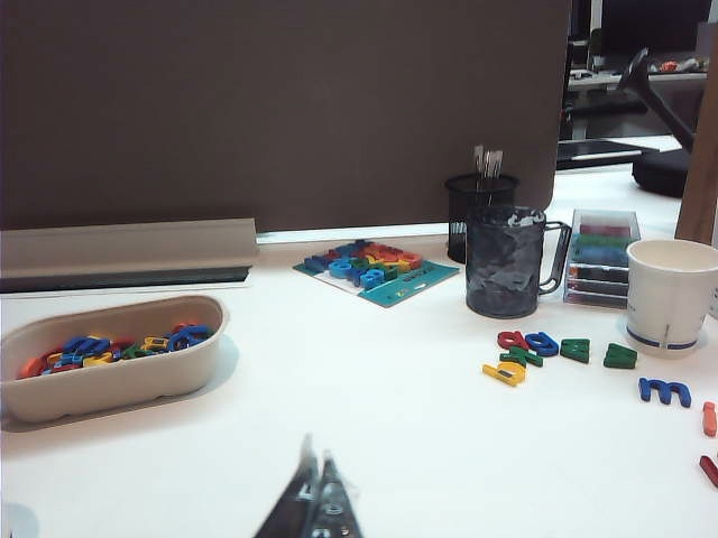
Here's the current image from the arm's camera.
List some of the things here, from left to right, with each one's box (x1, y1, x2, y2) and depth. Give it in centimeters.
1. beige plastic container: [0, 295, 228, 423]; 37.4 cm
2. black monitor: [0, 0, 570, 232]; 66.8 cm
3. black mesh pen holder: [445, 173, 519, 263]; 61.2 cm
4. black mug: [466, 206, 571, 318]; 47.5 cm
5. clear plastic box: [563, 210, 641, 308]; 53.7 cm
6. white paper cup: [627, 240, 718, 350]; 39.7 cm

